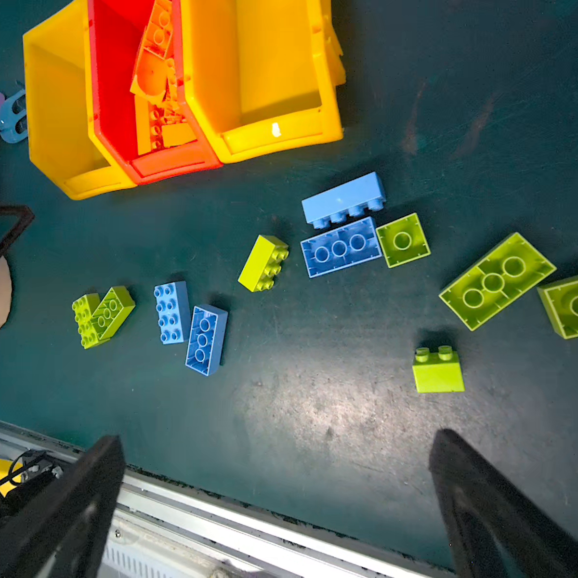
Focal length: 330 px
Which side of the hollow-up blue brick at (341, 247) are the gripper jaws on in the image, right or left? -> left
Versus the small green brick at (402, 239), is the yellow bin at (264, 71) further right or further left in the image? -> left
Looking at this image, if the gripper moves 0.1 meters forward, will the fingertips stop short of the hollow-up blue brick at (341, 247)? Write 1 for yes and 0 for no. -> 1
